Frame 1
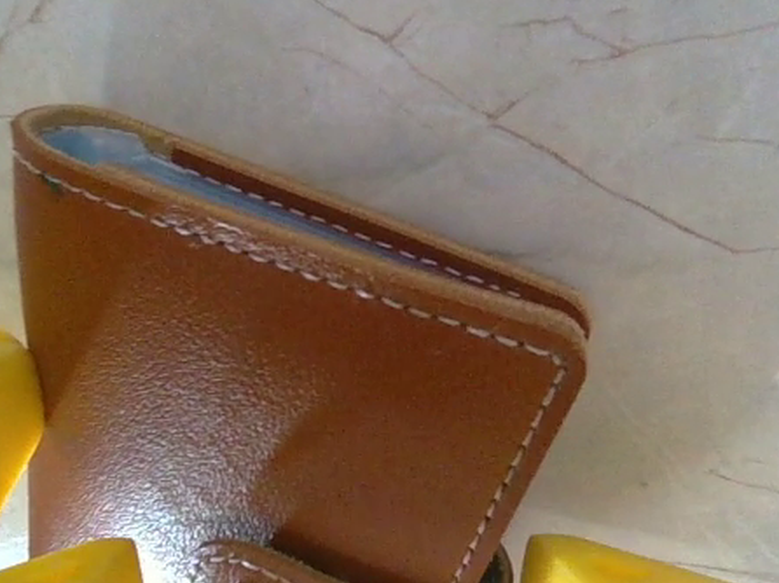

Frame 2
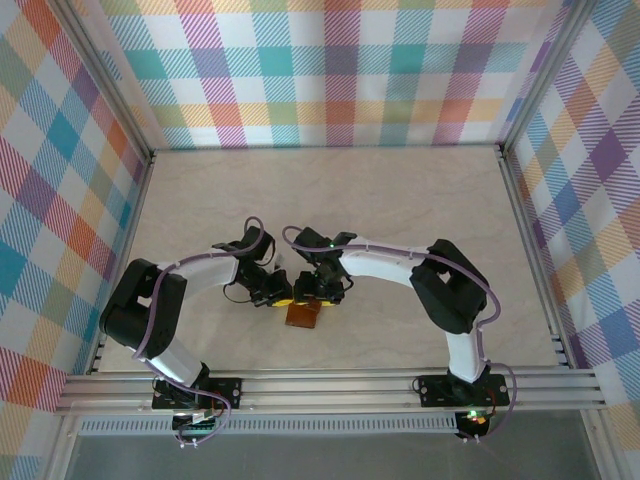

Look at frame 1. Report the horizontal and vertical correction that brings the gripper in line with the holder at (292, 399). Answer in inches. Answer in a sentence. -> The planar move that aligns the end effector with the holder at (292, 399) is 0.2 inches left and 1.1 inches up.
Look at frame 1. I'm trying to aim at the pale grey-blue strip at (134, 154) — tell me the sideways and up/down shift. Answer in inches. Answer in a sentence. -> Lining up the fingers on the pale grey-blue strip at (134, 154) means moving them 1.0 inches left and 2.1 inches up.
